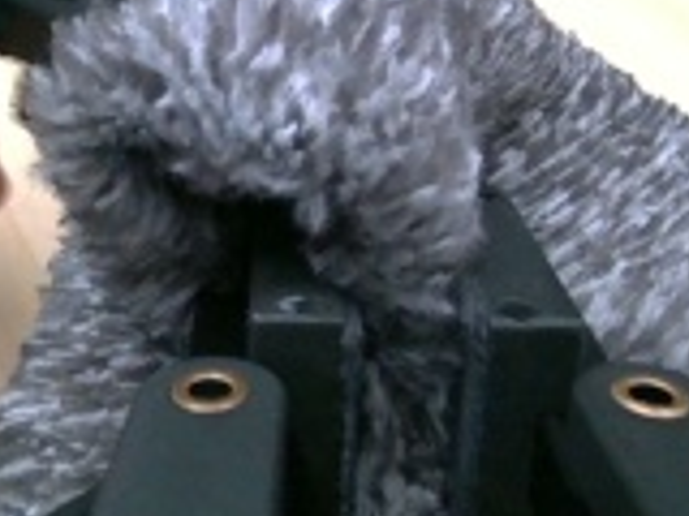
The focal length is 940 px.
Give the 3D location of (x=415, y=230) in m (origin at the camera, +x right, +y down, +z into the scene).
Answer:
(0.006, -0.002, 0.079)

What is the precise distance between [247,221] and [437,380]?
2.2cm

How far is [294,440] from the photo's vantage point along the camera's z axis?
0.244 feet

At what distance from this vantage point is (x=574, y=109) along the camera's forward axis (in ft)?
0.370

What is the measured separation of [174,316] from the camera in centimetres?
8.7

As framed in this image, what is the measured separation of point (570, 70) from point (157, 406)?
0.223ft

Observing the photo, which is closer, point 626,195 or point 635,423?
point 635,423

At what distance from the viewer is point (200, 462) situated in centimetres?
6.2

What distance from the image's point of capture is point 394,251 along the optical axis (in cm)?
7.9

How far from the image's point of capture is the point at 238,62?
79 mm

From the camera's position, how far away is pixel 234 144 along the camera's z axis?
7.8cm

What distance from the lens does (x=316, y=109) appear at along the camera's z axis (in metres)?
0.077

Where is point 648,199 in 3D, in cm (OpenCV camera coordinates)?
(3.6, -0.7, 11.5)

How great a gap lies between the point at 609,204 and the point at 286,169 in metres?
0.050

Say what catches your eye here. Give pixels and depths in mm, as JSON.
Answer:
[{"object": "grey fur", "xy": [381, 62], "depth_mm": 82}]

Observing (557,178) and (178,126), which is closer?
(178,126)
